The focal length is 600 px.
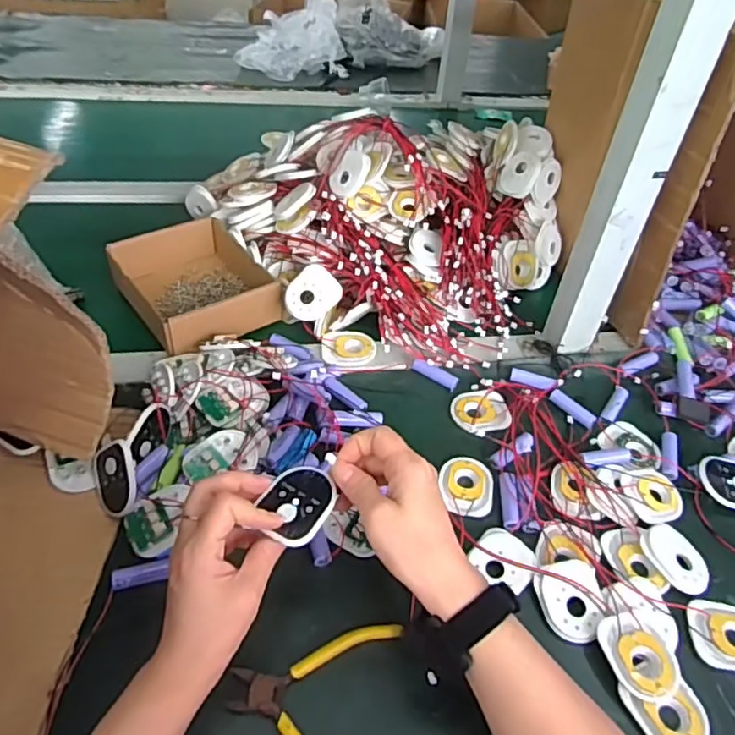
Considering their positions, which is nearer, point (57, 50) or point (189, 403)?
point (189, 403)

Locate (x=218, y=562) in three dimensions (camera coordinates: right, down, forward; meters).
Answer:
(-0.092, 0.120, 0.389)

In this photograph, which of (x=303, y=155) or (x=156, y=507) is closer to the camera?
(x=156, y=507)

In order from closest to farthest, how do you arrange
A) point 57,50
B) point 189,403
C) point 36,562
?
point 36,562
point 189,403
point 57,50

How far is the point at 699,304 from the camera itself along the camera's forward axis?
704mm

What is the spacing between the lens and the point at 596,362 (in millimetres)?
648

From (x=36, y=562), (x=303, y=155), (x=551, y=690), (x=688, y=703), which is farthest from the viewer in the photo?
(x=303, y=155)

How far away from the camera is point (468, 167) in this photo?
720 millimetres

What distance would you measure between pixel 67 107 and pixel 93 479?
2.616 feet

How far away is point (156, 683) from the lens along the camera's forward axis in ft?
1.215

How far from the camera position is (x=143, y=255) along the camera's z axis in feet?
2.294

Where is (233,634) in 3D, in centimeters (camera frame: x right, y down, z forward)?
(-8.3, 16.6, 39.2)

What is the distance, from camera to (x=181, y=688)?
374mm

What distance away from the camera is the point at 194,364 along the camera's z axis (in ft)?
1.893

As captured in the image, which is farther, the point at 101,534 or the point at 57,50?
the point at 57,50

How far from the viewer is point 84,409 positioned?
50.4 centimetres

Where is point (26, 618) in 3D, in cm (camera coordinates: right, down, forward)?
(-23.8, 17.5, 44.6)

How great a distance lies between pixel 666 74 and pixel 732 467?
35.4 cm

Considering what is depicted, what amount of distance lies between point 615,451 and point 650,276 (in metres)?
0.195

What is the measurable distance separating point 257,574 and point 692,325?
1.823ft

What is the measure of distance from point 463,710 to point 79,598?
11.23 inches

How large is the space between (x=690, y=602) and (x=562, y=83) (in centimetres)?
57.0

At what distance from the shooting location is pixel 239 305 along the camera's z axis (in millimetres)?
627
